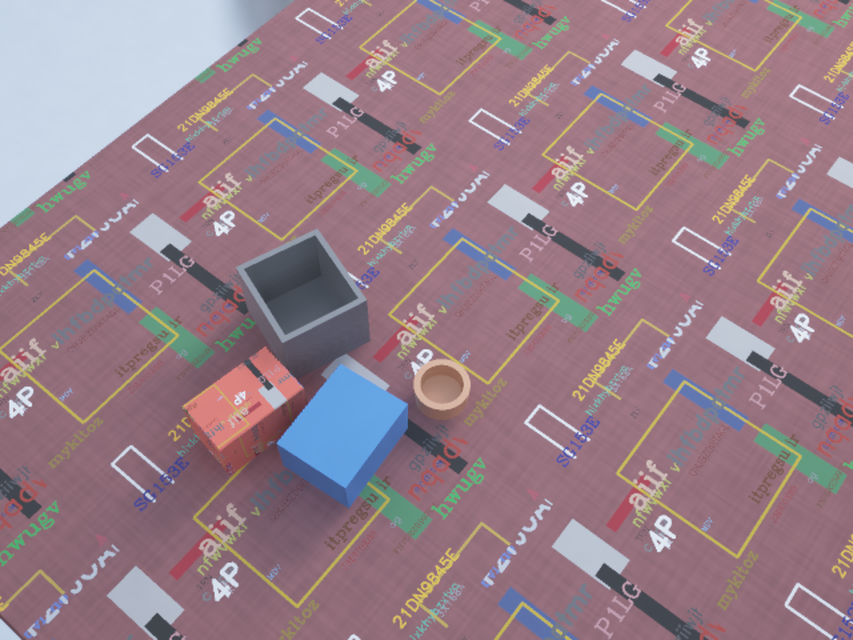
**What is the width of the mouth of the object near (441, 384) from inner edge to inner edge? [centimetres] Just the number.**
3

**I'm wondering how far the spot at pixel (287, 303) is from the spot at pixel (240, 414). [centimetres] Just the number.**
12

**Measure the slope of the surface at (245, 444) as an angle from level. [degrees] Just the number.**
90

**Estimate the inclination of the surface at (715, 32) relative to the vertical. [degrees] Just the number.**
90

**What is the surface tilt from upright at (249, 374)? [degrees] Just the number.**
90

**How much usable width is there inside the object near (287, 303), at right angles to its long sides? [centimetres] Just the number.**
6

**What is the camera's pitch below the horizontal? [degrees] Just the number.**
59

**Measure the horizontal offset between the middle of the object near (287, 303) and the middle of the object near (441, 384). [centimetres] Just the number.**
11

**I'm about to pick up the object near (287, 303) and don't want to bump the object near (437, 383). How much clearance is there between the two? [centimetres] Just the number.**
5

